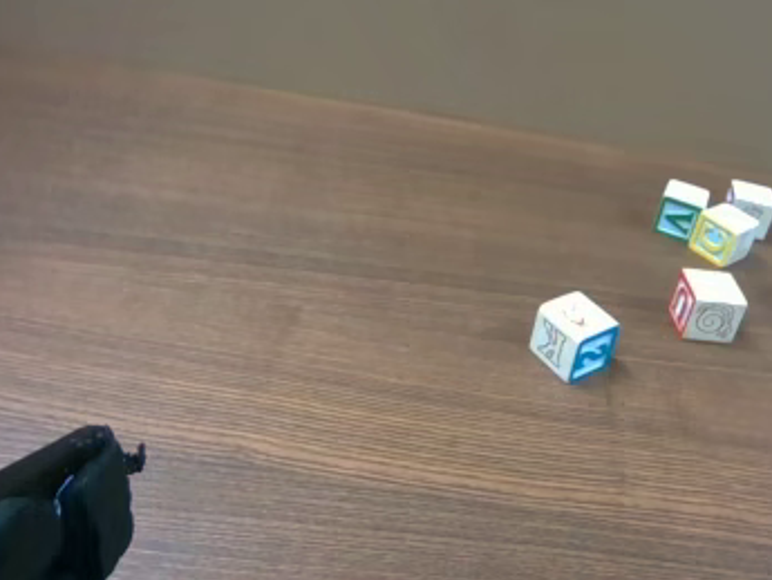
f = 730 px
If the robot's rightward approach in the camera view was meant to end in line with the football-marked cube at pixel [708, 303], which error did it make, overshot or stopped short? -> stopped short
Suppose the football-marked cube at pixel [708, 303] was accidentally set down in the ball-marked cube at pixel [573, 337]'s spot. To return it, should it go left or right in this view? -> right
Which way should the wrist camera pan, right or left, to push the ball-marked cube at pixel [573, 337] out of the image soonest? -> left
